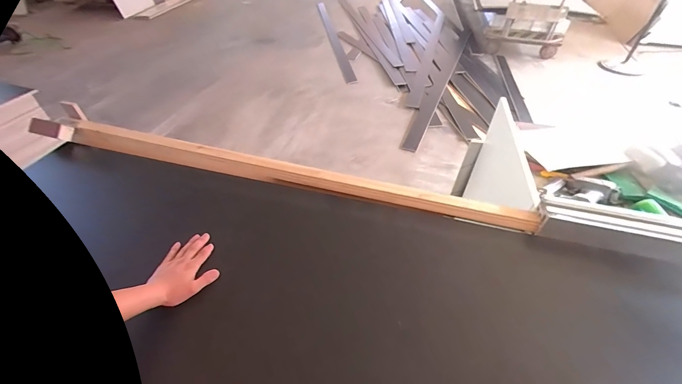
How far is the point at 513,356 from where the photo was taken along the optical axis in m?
0.561

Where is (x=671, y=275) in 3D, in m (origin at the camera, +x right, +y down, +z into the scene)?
(0.705, 0.177, 0.669)

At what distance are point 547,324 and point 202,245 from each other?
0.731 meters

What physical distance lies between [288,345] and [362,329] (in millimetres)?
144

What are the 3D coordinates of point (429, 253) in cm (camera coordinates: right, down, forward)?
(19.4, 13.5, 68.7)

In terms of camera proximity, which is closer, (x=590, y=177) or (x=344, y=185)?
(x=344, y=185)

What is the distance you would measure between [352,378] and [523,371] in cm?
29.7

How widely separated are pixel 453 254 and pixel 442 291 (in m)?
0.096

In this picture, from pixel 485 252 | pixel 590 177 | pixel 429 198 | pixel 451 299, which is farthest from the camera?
pixel 590 177

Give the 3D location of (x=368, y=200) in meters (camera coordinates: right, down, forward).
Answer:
(0.072, 0.022, 0.814)

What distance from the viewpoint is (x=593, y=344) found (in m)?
0.597

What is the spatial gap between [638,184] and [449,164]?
1473mm

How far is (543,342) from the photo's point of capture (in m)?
0.584

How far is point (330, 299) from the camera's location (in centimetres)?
59.7

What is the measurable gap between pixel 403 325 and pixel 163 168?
2.717ft

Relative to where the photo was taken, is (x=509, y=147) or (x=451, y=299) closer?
(x=451, y=299)

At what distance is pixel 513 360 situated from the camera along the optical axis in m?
0.555

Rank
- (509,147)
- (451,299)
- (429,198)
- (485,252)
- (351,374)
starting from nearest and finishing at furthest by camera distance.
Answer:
1. (351,374)
2. (451,299)
3. (485,252)
4. (429,198)
5. (509,147)

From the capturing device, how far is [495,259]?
0.680 meters

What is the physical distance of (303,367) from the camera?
0.581 m

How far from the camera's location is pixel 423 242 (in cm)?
70.5

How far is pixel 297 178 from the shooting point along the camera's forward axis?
0.861 m

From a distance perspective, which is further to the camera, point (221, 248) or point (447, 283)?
point (221, 248)
